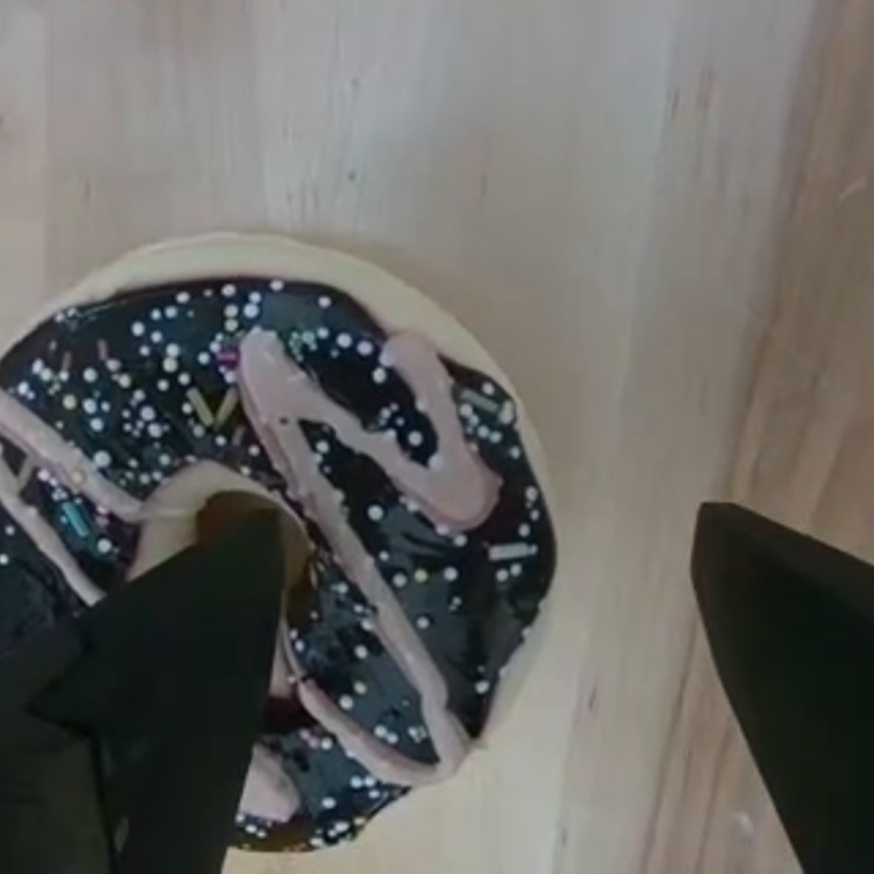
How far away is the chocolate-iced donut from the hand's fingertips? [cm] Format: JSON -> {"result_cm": 3.8}
